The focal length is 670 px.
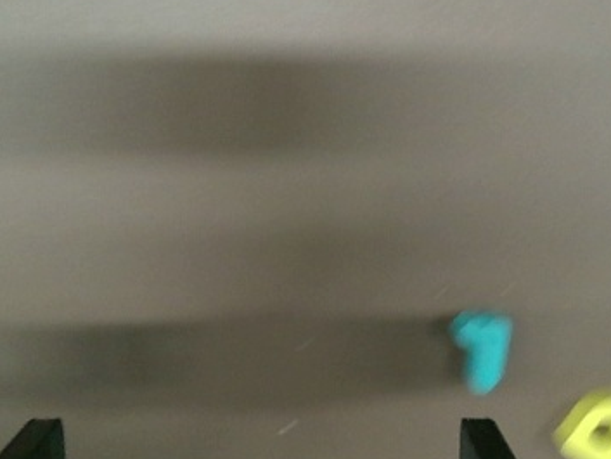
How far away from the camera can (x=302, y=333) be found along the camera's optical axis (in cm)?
22.0

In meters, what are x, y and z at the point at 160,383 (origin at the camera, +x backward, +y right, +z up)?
(-0.220, -0.047, -0.049)

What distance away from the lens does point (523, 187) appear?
21.3 centimetres

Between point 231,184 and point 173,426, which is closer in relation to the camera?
point 231,184

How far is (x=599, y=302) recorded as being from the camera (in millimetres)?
230

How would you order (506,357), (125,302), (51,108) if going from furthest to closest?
1. (506,357)
2. (125,302)
3. (51,108)

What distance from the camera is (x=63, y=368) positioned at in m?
0.214

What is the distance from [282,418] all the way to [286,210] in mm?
73

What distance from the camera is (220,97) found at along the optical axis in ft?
0.632

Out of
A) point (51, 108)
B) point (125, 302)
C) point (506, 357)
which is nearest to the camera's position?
point (51, 108)

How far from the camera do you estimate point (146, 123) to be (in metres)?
0.192

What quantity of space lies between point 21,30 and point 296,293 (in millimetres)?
112

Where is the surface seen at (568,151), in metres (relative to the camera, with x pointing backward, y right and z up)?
(-0.211, 0.083, 0.025)

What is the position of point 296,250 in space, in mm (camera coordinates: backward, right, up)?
(-211, -3, -6)

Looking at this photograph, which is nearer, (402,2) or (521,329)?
(402,2)

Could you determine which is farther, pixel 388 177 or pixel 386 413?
pixel 386 413

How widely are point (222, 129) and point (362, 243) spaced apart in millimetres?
57

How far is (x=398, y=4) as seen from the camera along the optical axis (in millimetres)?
190

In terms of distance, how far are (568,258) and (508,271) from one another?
2.1cm

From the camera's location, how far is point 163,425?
0.738 feet

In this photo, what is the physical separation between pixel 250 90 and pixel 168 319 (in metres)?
0.076

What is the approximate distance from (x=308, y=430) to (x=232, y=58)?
0.126m

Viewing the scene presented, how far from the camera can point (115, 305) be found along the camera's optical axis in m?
0.210
